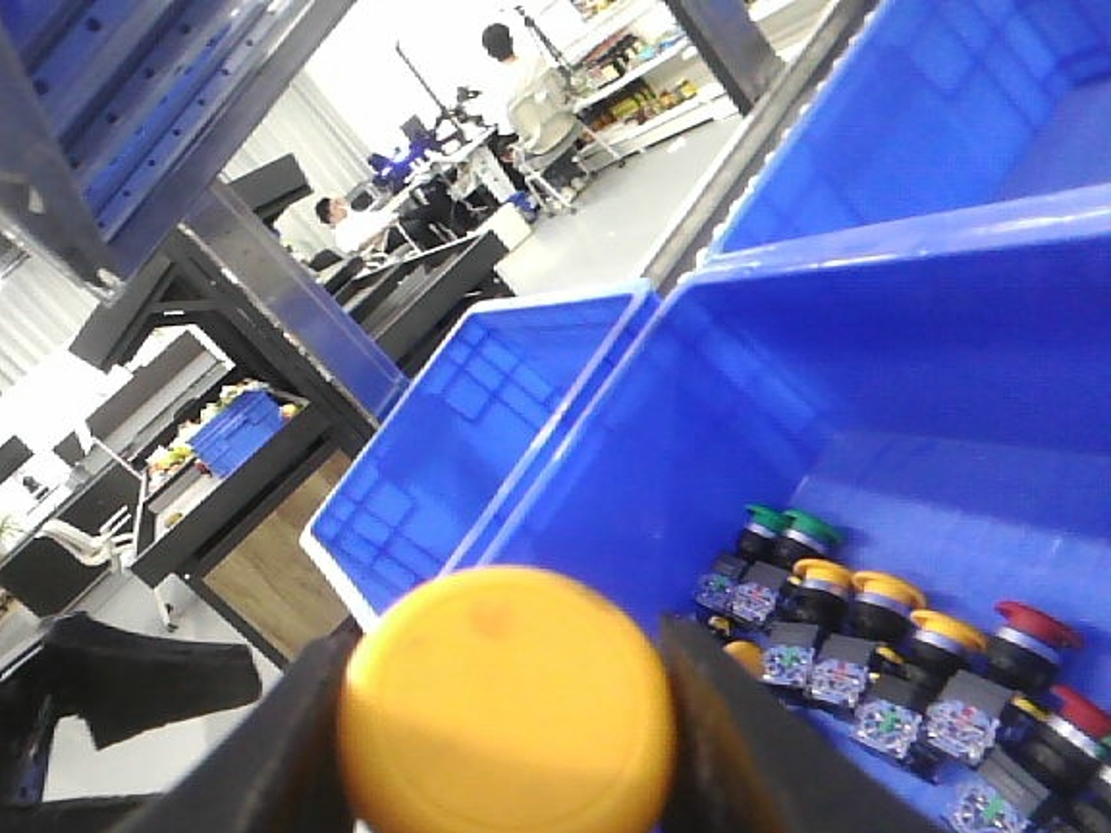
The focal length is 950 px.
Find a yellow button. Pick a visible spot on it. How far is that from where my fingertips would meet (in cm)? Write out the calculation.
Where the fingertips would meet: at (512, 701), depth ≈ 11.7 cm
Yellow button: at (508, 747), depth ≈ 9.7 cm
Forward = object depth − fingertip depth = 9.7 − 11.7 = -2.0 cm
Right of the fingertips ≈ -0.1 cm
Down from the fingertips ≈ -0.1 cm
Straight-line distance = √(forward² + right² + down²) = √((-2.0)² + (-0.1)² + (-0.1)²) = 2.0 cm
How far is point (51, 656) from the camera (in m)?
0.342
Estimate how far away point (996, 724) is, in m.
0.417
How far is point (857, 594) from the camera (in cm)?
53.3
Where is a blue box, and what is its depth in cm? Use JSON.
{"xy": [963, 105], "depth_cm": 68.3}
